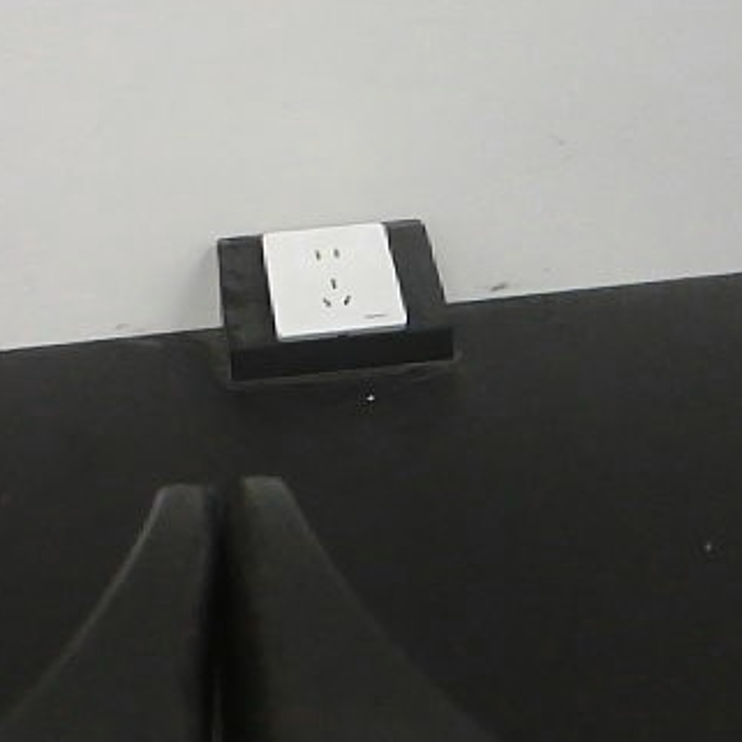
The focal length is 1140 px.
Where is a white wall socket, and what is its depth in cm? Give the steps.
Position in the image: (329, 276)
Edges: (269, 287), (395, 275)
Apparent span = sqrt((395 - 269)^2 + (287 - 275)^2) = 127 px
True span: about 8.5 cm
Depth = focal length * true span / apparent span = 1140 * 8.5 / 127 = 76.3 cm
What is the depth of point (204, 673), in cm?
8.6
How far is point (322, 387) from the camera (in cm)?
72.4
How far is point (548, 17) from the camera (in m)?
0.755
